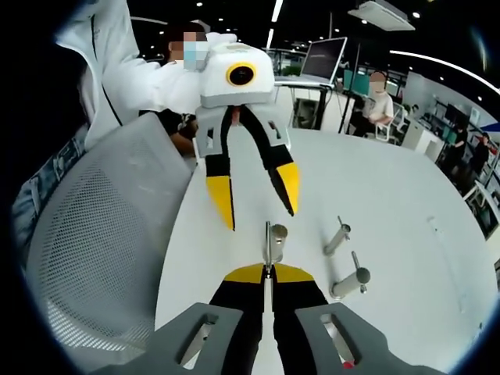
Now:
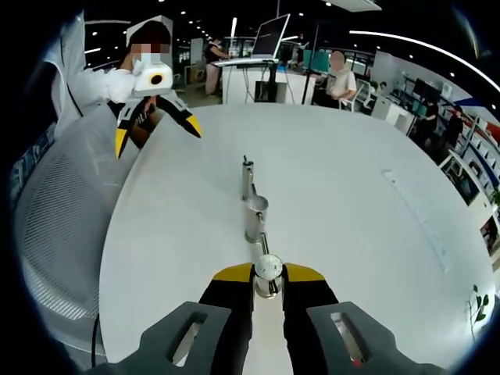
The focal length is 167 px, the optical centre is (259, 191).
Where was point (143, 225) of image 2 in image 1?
[214, 276]
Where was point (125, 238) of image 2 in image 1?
[190, 288]
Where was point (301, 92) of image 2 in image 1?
[340, 115]
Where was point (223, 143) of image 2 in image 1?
hidden
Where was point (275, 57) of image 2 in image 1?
[331, 82]
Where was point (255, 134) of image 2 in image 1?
[322, 173]
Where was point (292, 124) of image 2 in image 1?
[352, 163]
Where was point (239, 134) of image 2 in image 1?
[306, 171]
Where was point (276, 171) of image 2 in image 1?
[349, 222]
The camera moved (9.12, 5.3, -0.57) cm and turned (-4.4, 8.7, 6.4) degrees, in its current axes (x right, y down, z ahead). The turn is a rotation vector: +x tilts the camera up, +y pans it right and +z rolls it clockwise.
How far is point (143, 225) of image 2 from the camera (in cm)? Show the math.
Same point in image 1: (214, 276)
Lens distortion: too large to triangulate
Estimated depth ~ 19.1 cm
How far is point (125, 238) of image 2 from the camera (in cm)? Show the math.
Same point in image 1: (190, 288)
Lens distortion: too large to triangulate
Estimated depth ~ 17.1 cm
